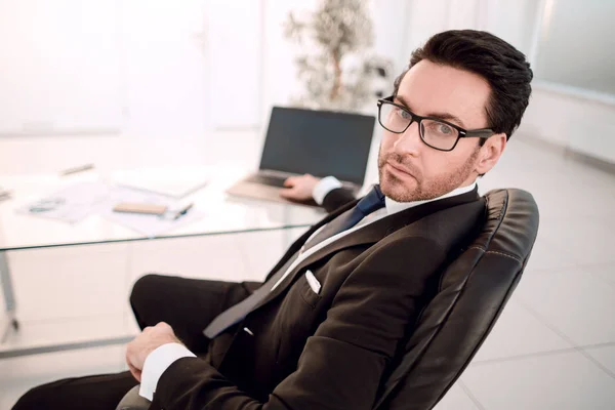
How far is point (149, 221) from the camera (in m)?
1.731
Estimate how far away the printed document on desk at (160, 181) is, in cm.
206.4
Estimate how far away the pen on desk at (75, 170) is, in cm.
214.3
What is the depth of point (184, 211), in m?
1.763
